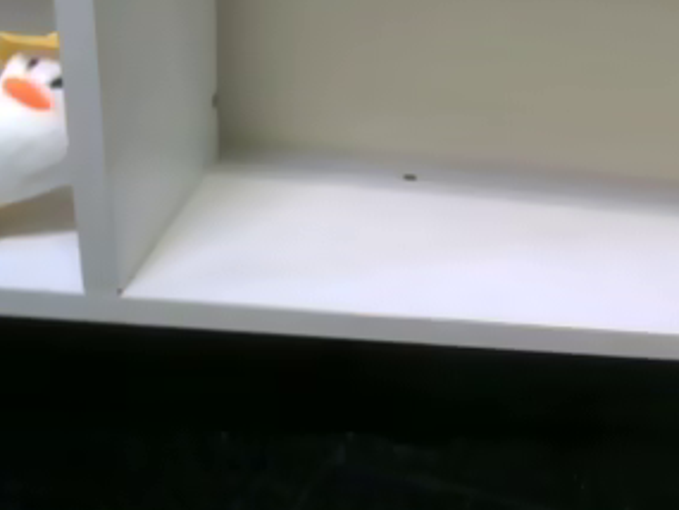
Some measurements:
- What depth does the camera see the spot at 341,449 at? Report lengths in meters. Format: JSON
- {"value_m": 0.383}
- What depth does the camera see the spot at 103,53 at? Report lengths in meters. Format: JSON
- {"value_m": 0.294}
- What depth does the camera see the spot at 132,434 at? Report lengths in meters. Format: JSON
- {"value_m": 0.395}
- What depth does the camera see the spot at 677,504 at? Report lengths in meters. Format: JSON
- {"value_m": 0.341}
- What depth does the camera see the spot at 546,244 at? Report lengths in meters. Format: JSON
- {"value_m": 0.383}
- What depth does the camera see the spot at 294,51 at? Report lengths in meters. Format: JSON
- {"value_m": 0.472}
